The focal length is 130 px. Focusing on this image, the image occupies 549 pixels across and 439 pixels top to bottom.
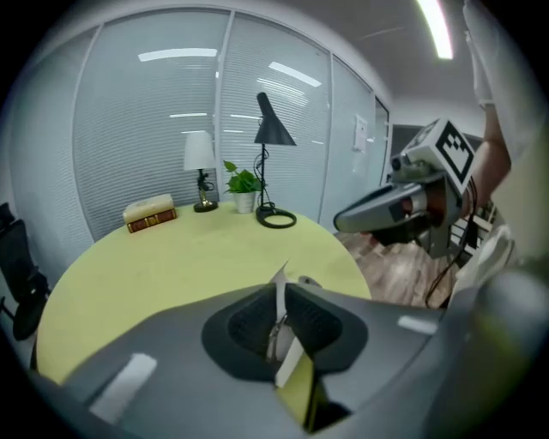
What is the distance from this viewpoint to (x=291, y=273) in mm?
259

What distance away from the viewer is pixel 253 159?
907mm

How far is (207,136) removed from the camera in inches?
19.62

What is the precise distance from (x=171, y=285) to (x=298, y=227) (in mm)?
400

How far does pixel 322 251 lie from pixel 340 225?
209mm

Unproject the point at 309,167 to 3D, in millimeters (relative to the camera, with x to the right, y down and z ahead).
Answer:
(314, -500, 1195)

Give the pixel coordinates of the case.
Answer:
(280,287)

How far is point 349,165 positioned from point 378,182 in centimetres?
130.9

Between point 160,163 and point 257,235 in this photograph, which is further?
point 160,163

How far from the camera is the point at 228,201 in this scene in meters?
0.92

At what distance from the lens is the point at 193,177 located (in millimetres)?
745

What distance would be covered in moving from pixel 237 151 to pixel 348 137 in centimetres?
136.8

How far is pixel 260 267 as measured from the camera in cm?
27.6

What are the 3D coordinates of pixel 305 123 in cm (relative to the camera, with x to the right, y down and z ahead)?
(25.9, -85.7, 99.9)

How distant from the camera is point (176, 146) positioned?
620 mm

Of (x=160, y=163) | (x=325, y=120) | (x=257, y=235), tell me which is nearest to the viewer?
(x=257, y=235)

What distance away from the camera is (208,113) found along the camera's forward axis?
0.64 meters

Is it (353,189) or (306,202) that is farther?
(353,189)
